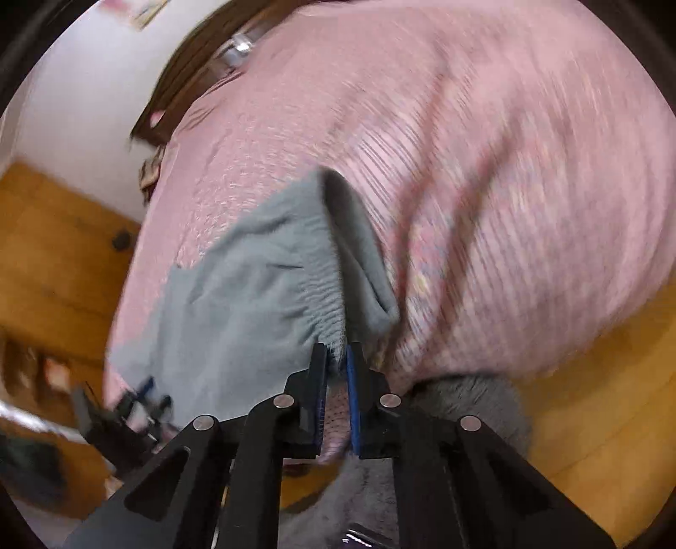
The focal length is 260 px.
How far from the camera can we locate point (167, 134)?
1702mm

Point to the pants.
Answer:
(237, 295)

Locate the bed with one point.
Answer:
(464,168)

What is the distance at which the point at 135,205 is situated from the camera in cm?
213.9

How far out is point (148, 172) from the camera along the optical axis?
162.0 cm

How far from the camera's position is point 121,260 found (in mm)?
1924
